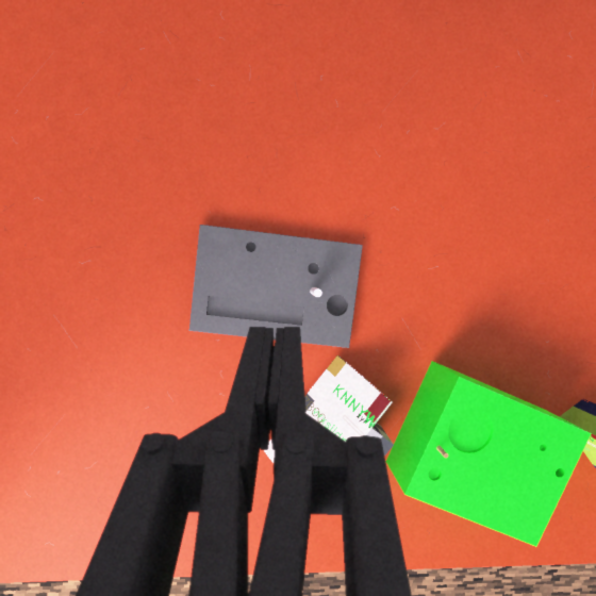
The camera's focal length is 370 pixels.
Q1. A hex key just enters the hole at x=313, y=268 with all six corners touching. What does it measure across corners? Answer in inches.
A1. about 0.5 in

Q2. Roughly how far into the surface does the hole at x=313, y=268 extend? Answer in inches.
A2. about 0.2 in

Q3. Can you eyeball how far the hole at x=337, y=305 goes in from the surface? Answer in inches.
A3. about 0.3 in

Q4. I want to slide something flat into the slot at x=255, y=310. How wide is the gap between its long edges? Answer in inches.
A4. about 0.7 in

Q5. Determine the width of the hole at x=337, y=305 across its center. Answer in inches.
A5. about 0.9 in

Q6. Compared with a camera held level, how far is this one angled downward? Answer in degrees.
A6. about 85 deg

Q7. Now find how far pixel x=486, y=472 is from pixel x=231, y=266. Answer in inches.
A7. about 12.1 in

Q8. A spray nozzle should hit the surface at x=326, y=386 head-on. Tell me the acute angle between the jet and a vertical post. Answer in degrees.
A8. about 42 deg

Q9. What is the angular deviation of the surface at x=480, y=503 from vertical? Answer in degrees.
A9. about 90 deg

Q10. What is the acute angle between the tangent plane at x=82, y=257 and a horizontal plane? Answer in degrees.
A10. about 0 deg

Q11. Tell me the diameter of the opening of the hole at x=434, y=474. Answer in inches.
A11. about 0.5 in

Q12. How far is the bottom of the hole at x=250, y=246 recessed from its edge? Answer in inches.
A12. about 0.2 in

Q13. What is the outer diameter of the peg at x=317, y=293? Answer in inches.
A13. about 0.3 in

